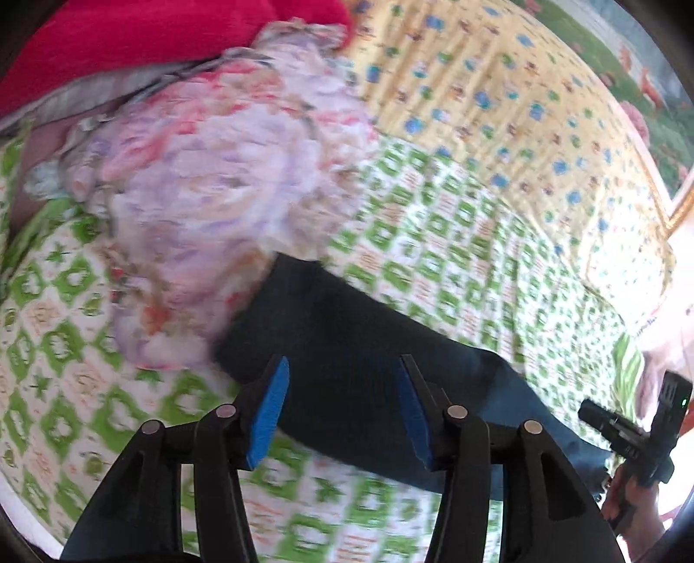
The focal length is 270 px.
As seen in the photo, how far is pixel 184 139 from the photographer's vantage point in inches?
6.97

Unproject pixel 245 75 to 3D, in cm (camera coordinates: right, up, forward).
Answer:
(-10.2, 23.1, 20.3)

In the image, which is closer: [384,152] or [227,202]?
[227,202]

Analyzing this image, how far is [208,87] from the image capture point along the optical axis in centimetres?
18.6

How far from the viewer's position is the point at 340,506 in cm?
15.8

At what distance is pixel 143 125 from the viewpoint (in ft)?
0.518

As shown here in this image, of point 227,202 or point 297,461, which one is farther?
point 227,202

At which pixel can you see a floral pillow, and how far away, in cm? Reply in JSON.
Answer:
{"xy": [208, 217], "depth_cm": 18.5}

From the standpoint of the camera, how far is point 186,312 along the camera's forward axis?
0.185m

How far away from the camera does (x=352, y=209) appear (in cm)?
33.4

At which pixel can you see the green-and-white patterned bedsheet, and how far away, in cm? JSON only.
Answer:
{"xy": [456, 260], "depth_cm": 36.4}

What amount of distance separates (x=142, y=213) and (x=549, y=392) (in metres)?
0.578

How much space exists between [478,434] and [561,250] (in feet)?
2.110

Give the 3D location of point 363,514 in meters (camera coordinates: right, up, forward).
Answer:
(0.018, -0.180, 0.158)

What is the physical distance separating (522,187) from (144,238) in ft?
1.964

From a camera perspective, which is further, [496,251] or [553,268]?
[553,268]

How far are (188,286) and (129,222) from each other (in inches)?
3.06

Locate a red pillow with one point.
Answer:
(152, 48)

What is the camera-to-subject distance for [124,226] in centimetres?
16.1

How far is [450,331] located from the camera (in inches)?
11.93
